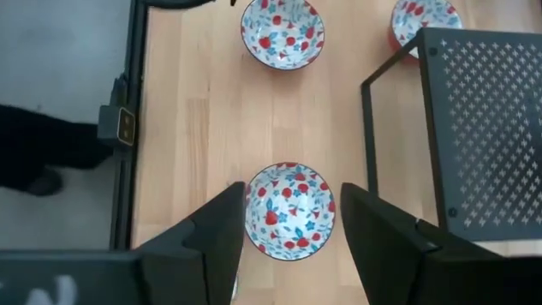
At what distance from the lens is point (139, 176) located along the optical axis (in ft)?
1.266

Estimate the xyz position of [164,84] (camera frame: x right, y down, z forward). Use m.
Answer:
(-0.159, -0.102, 0.410)

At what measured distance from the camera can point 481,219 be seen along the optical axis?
27.6 cm

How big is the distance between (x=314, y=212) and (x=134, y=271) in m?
0.366

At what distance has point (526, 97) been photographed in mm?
308

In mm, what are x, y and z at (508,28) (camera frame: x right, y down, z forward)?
(438, -228, 509)

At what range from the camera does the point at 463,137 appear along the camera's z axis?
28.8 cm

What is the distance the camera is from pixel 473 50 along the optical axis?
0.309 meters

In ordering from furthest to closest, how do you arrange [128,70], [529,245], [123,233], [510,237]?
[529,245] > [128,70] > [123,233] > [510,237]

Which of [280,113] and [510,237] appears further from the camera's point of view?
[280,113]

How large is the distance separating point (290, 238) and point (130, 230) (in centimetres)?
21.9

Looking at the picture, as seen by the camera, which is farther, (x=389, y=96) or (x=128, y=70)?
(x=389, y=96)

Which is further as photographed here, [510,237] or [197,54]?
[197,54]

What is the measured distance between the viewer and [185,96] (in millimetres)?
412

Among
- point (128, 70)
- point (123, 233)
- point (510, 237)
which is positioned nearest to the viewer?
point (510, 237)

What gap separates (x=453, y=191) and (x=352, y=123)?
0.630 ft

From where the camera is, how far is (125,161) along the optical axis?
1.243 ft

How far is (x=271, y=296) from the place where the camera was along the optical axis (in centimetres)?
38.4

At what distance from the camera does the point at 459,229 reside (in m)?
0.270

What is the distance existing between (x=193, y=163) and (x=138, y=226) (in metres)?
0.113

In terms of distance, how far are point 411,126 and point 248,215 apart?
303 millimetres

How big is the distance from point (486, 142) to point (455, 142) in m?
0.037

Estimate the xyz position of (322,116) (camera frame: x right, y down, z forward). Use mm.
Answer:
(81, -57, 435)
